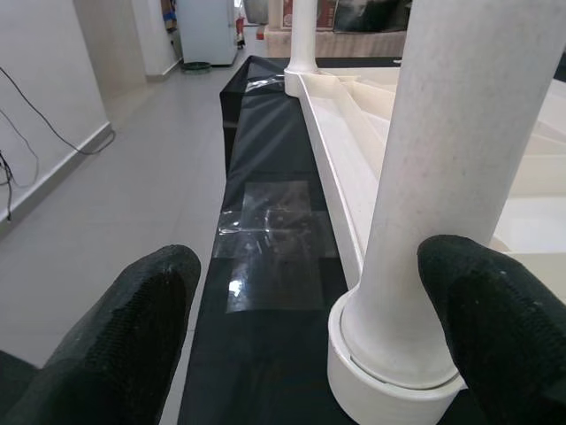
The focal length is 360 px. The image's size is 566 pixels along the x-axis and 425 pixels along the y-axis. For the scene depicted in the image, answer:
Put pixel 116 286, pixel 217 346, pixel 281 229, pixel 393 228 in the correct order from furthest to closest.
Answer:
pixel 281 229, pixel 217 346, pixel 393 228, pixel 116 286

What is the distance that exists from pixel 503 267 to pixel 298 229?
19.3 centimetres

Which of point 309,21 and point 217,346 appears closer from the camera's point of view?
point 217,346

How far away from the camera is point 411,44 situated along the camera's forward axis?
95 mm

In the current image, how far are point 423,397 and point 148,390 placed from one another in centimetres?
10.0

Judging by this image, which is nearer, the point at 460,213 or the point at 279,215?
the point at 460,213

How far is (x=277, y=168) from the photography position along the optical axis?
1.122ft

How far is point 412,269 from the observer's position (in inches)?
4.43

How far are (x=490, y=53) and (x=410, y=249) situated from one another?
56 mm

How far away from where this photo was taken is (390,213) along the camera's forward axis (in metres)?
0.112

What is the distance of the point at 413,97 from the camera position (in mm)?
95

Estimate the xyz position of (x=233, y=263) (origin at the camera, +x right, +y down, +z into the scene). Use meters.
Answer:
(-0.034, 0.033, 0.234)

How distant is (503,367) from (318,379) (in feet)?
0.362

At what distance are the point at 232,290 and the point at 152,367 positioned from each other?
0.144 metres

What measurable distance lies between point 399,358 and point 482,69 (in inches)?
3.93

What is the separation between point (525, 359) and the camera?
0.201 feet

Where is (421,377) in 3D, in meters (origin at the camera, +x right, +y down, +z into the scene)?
(0.049, 0.059, 0.130)

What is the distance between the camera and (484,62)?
83 mm

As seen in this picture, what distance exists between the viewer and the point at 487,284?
0.073 meters

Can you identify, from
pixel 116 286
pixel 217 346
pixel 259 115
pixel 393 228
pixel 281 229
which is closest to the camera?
pixel 116 286

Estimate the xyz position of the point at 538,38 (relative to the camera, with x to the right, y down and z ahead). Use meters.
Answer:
(0.056, -0.039, 0.080)

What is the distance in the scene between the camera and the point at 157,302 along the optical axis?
0.075 metres

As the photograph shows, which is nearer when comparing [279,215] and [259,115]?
[279,215]
